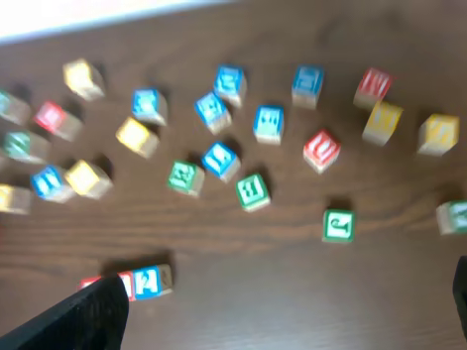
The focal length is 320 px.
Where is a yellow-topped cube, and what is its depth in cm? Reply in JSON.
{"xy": [386, 113], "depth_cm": 36.1}
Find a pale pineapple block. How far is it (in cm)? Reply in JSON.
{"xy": [4, 197], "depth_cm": 38.3}
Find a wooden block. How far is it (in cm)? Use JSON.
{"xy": [0, 103], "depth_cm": 41.2}
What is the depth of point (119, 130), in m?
0.423
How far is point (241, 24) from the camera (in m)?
0.441
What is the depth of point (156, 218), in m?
0.391
